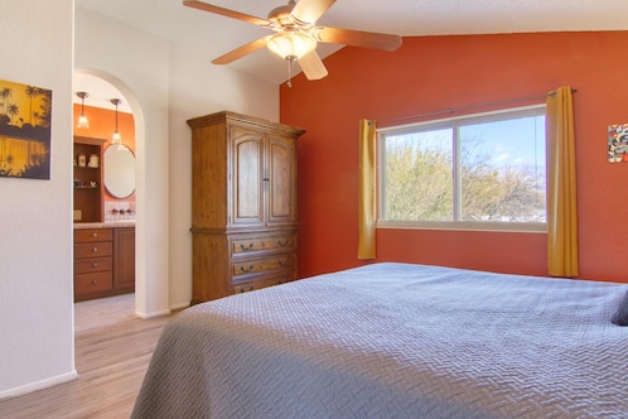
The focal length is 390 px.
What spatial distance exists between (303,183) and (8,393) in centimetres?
341

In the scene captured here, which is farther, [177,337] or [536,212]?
[536,212]

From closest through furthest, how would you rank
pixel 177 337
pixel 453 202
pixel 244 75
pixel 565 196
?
pixel 177 337 < pixel 565 196 < pixel 453 202 < pixel 244 75

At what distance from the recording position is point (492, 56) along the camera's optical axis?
3.56m

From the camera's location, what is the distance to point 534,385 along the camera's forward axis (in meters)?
0.90

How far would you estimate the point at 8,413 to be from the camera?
195 centimetres

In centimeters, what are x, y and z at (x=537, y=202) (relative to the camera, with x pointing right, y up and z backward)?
(192, 6, -347)

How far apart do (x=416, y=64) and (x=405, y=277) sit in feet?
8.29

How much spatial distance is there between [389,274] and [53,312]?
203 cm

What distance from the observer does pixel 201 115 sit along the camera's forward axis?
413 centimetres

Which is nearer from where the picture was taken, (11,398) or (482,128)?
(11,398)

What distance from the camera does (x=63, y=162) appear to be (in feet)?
7.61

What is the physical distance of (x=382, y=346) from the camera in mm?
1139

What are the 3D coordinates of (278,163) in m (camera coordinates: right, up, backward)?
(-0.40, 0.51, -4.30)

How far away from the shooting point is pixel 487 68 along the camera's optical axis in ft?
11.8

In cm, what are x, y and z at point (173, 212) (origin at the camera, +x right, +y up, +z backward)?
(-143, -3, -390)

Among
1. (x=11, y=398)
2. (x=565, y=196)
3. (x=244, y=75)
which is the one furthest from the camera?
(x=244, y=75)

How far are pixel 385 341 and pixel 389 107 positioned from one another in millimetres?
3365

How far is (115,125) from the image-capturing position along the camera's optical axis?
5399 mm

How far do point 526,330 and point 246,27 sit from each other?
3586 mm

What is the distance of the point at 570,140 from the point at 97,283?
484 centimetres

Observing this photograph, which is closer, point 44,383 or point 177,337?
point 177,337

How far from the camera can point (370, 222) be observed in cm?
416
